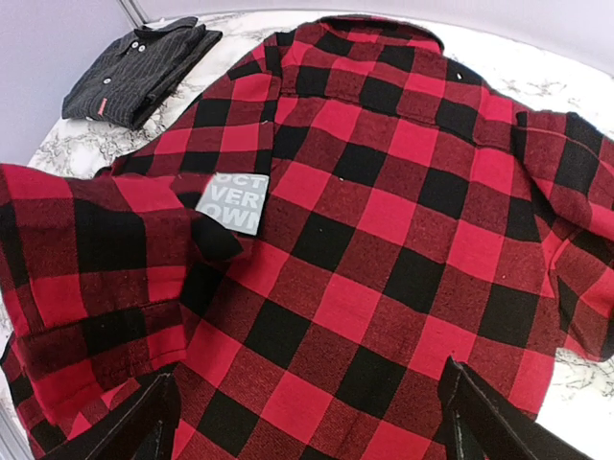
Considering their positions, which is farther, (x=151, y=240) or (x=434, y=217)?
(x=434, y=217)

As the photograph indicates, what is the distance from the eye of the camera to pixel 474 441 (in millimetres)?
74

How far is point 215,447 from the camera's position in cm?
20.6

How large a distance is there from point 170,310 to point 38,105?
614mm

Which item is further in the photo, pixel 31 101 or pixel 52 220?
pixel 31 101

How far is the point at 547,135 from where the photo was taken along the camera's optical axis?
8.14 inches

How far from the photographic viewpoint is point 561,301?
0.613ft

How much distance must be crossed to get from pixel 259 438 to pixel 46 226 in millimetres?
194

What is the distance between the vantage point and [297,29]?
1.172 ft

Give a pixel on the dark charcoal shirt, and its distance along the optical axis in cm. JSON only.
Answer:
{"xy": [134, 62], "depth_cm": 42.7}

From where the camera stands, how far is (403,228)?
0.250 metres

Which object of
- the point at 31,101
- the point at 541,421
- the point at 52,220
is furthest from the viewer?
the point at 31,101

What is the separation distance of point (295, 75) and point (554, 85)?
0.999 ft

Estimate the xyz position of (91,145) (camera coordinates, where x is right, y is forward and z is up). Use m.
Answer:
(-0.311, 0.419, 0.124)

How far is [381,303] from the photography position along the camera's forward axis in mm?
227

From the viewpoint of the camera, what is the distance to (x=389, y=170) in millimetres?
276

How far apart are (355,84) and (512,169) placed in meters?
0.170

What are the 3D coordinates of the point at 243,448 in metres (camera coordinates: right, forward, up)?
(-0.041, 0.203, -0.161)
